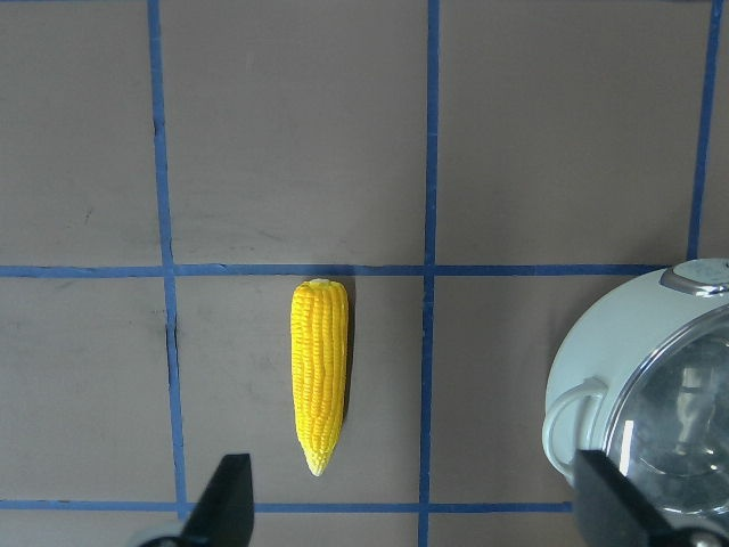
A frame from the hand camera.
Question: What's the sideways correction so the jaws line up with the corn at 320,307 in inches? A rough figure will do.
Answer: left: 2 in

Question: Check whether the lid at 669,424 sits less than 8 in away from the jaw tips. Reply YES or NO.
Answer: NO

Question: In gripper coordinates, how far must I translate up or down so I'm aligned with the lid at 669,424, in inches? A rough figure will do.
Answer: down: 4 in

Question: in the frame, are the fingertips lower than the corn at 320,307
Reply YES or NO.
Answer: YES

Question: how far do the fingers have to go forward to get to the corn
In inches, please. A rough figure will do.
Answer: about 11 in

